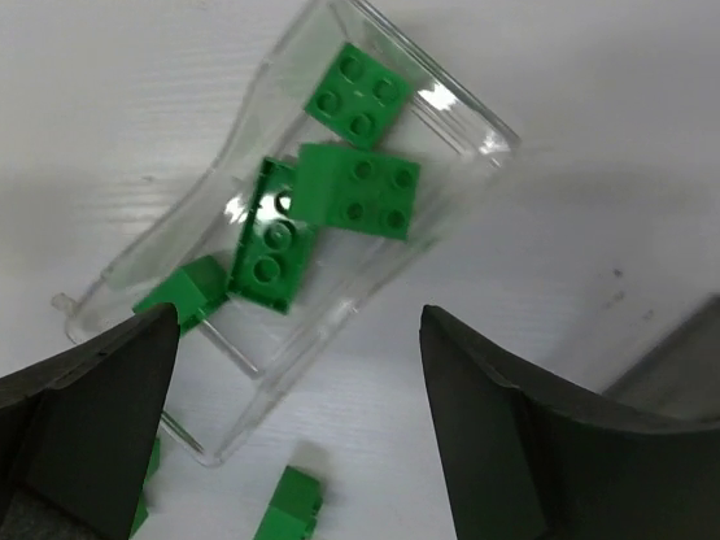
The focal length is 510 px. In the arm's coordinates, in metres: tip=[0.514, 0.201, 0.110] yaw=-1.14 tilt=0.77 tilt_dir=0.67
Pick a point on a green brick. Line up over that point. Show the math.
Green brick: pixel (358, 100)
Spot straight below the gripper: (348, 270)
Gap right in the image ≈ 0.008 m
Gap up in the image ≈ 0.071 m
Image right, in the arm's axes = (cos(yaw), sin(yaw)) = (cos(-1.14), sin(-1.14)) = (0.418, -0.909)
Image up, in the arm's axes = (-sin(yaw), cos(yaw)) = (0.909, 0.418)
Move = gap right · image right + gap up · image up = 0.008 · (0.418, -0.909) + 0.071 · (0.909, 0.418) = (0.068, 0.022) m
Target = tip + move = (0.514, 0.201) + (0.068, 0.022) = (0.582, 0.223) m
Distance to move = √(0.068² + 0.022²) = 0.071 m
Lined up before the move (within 0.02 m)? 0.071 ≥ 0.02, so no
